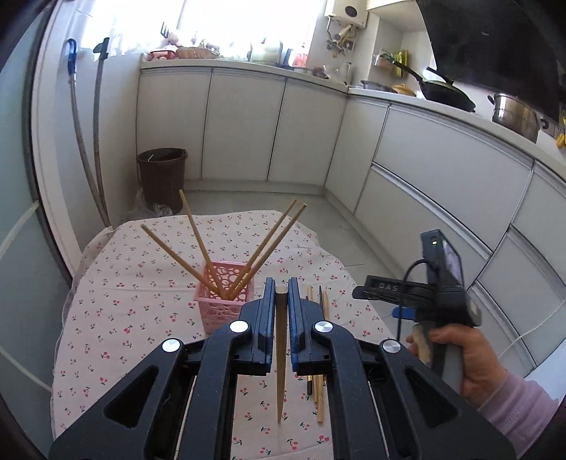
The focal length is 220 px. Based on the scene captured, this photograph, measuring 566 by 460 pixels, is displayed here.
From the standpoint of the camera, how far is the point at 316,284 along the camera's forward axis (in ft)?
1.471

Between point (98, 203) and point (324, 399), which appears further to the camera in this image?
point (98, 203)

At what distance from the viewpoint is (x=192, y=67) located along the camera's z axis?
808mm

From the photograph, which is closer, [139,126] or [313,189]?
[139,126]

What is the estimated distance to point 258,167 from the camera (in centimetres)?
126.8

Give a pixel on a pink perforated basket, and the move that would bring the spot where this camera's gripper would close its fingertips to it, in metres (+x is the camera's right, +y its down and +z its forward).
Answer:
(226, 311), offset (-0.074, 0.072, 0.137)

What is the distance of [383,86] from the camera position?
3.204 feet

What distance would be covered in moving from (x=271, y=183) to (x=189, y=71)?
0.850 meters

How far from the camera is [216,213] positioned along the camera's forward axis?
1.099 meters

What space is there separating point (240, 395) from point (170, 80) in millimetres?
1263

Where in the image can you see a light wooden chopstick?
[281,372]

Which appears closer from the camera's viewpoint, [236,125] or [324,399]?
[324,399]

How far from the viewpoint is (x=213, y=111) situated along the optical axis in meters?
0.987

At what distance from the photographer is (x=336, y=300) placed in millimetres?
419

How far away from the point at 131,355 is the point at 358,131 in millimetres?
1301

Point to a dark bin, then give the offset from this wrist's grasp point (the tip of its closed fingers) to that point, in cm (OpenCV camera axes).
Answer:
[163,177], offset (-53.7, -27.3, 72.0)

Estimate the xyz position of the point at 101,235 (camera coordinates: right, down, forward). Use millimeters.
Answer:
(-485, 14, 431)

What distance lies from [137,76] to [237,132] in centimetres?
67.4

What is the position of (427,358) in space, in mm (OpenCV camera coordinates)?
(151, 134, 160)

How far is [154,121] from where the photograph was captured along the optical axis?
910mm
